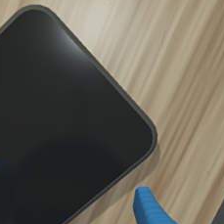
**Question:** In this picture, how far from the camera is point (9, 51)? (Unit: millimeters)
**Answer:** 129 millimeters.

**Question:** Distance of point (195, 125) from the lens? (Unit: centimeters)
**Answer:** 14.8 centimeters.

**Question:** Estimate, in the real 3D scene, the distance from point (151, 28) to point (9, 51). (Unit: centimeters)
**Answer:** 5.3 centimeters.

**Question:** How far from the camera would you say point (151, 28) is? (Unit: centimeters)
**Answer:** 14.2 centimeters.

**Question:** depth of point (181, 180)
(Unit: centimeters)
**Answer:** 15.0 centimeters.

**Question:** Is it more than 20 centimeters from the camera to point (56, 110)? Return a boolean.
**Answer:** False

